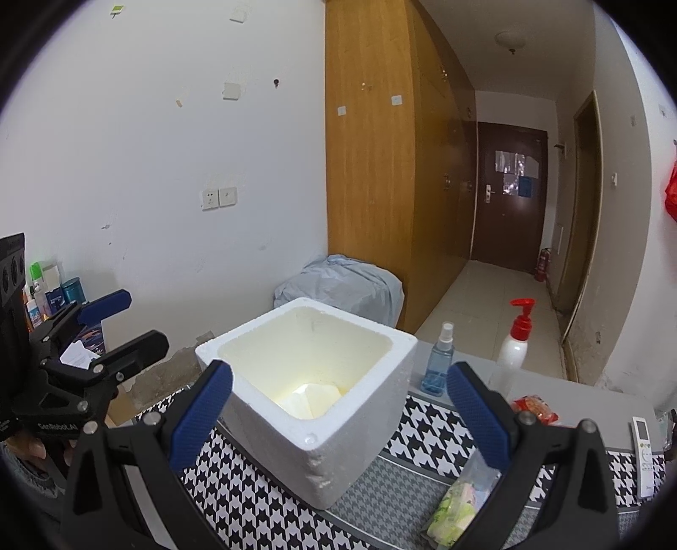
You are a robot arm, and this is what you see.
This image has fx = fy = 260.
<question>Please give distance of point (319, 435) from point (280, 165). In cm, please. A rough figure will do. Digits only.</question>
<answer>135</answer>
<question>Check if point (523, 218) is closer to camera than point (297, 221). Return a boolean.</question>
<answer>False</answer>
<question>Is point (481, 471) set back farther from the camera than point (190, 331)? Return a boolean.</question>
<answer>False</answer>
